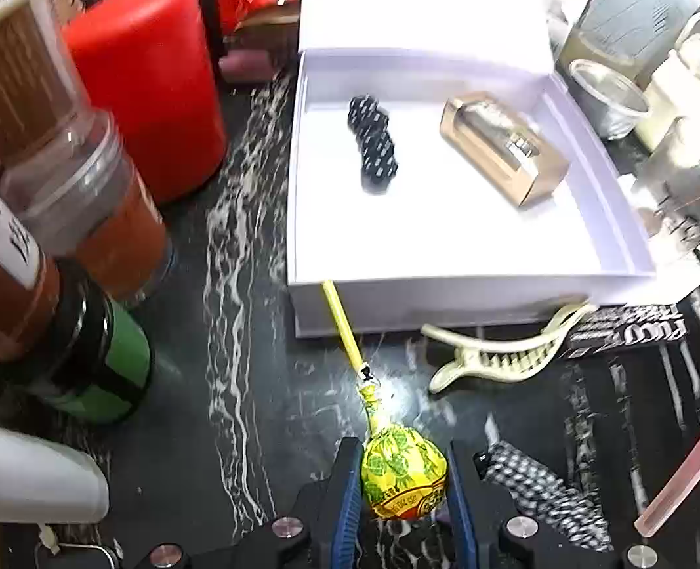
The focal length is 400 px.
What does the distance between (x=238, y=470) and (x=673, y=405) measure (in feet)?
0.96

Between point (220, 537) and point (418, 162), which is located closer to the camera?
point (220, 537)

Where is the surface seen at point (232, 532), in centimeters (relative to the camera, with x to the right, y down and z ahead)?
(-6.7, 12.7, 17.8)

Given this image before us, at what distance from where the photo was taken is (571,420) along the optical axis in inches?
8.15

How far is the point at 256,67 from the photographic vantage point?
0.34 metres

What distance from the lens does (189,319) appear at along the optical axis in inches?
9.38

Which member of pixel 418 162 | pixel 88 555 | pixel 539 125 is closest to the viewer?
pixel 88 555

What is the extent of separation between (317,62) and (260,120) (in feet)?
0.23

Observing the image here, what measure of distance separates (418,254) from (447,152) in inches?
4.16

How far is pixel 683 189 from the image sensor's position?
199 millimetres

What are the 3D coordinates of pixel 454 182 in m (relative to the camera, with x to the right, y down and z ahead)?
(0.076, -0.079, 0.290)

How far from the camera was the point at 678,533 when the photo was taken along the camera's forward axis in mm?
162

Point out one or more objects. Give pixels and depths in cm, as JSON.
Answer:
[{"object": "black table", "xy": [245, 322], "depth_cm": 23.8}, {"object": "yellow-wrapped lollipop", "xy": [402, 471], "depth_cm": 9.7}]

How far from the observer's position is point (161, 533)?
0.17 metres

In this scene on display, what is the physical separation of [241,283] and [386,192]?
0.12m

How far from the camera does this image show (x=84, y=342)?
15.8cm

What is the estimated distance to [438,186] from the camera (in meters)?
0.29

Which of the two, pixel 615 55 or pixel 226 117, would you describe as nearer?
pixel 226 117
